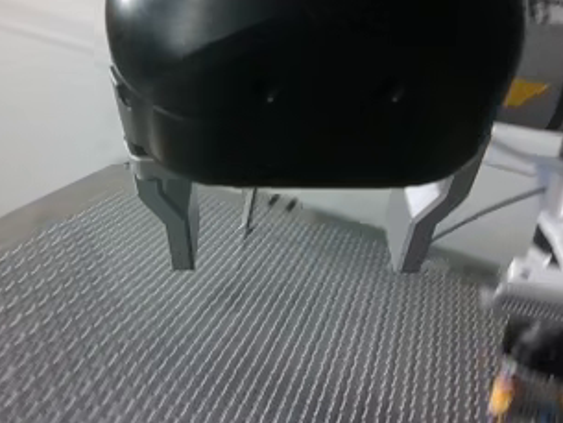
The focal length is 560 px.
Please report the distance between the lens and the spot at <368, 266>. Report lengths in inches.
Its depth is about 29.8 inches.
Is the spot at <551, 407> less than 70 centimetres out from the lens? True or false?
True.
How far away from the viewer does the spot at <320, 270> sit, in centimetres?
The camera is 71.8 centimetres from the spot at <320, 270>.
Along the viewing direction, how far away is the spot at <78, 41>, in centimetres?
Estimated at 141.3 centimetres.
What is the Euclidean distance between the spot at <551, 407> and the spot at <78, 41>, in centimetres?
133.2 centimetres or so.
